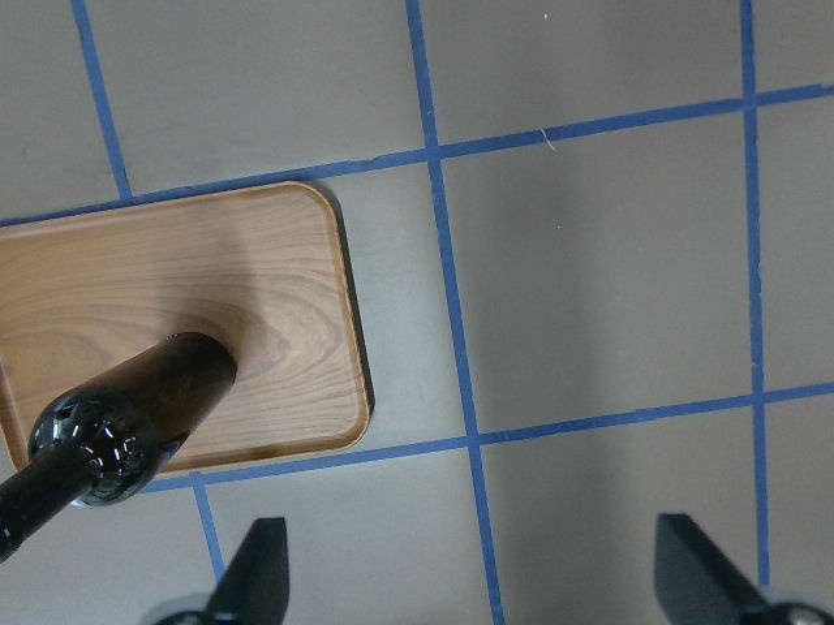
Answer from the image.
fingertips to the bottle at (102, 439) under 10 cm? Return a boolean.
false

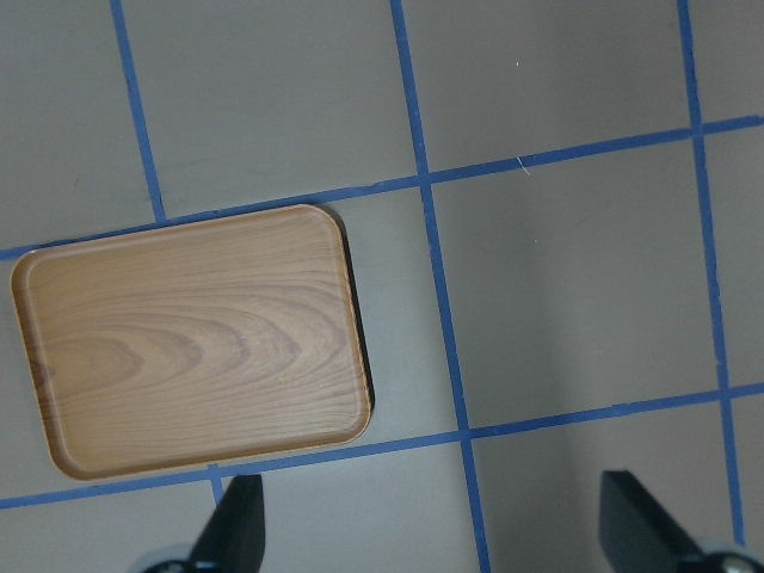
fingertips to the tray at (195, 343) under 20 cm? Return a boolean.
false

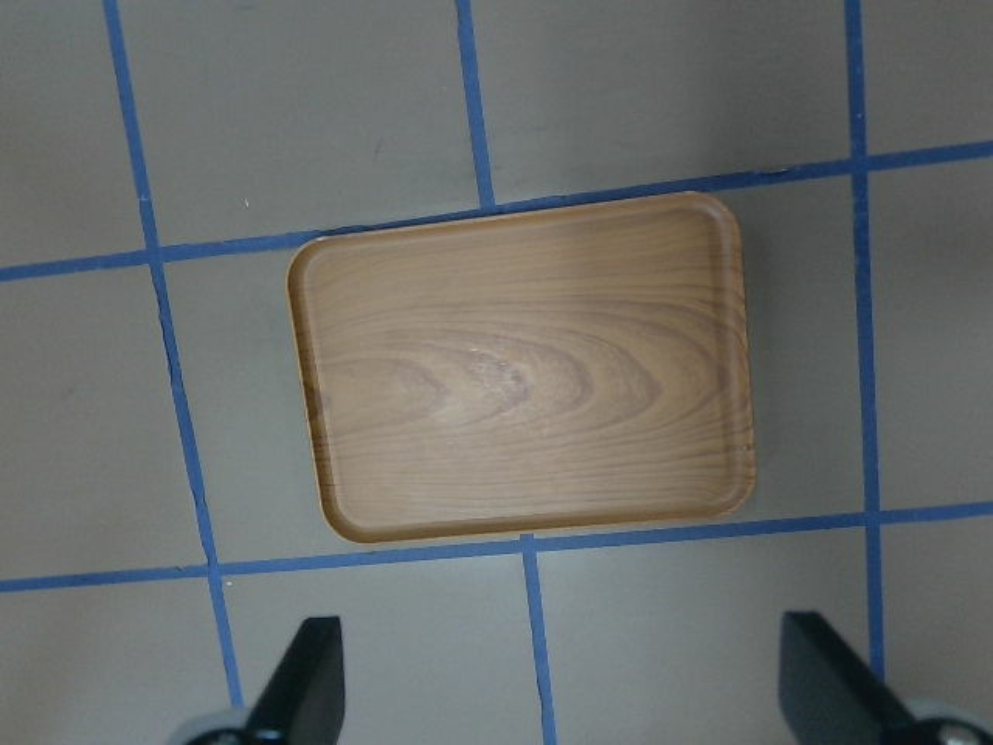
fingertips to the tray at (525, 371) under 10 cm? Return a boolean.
false

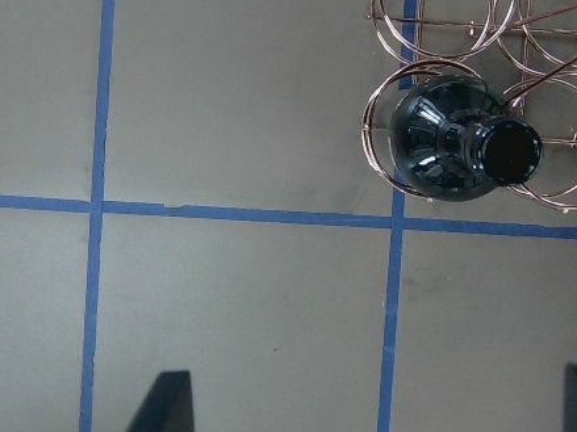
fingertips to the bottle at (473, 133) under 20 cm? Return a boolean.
true

